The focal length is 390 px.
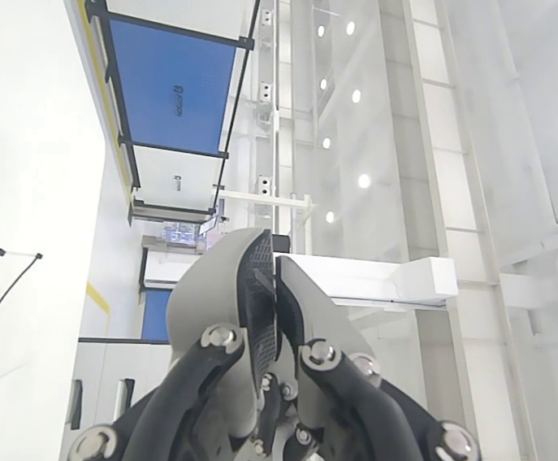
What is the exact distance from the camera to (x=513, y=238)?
2983 mm

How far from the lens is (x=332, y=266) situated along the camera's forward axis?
126.44 inches

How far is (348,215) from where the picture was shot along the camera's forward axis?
4.879 metres

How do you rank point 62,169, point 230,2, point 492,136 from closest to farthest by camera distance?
point 62,169, point 230,2, point 492,136

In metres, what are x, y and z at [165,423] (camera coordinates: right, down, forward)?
(-0.024, 0.040, 0.074)

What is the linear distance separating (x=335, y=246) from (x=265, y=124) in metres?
2.195

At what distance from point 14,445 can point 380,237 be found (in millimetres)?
4209

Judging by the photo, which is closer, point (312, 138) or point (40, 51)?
point (40, 51)

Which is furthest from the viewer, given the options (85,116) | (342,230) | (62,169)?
(342,230)

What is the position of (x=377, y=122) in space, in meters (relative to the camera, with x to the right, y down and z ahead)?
(1.197, -1.305, 4.624)

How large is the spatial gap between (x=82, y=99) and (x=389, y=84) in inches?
175.88

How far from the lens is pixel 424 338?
137.53 inches

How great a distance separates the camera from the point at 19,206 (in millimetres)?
383

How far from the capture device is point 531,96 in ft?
9.768

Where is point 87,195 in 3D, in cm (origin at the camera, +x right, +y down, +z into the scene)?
(-32.0, -5.8, 61.5)

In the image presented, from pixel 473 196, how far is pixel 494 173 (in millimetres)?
251

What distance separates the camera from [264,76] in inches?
232.28

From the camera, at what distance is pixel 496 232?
315.5 centimetres

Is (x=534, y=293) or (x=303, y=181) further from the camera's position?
(x=303, y=181)

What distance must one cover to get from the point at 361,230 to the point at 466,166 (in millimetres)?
1534

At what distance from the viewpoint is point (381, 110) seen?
4567 millimetres

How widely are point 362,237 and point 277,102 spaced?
8.830 feet

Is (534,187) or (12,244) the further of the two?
(534,187)
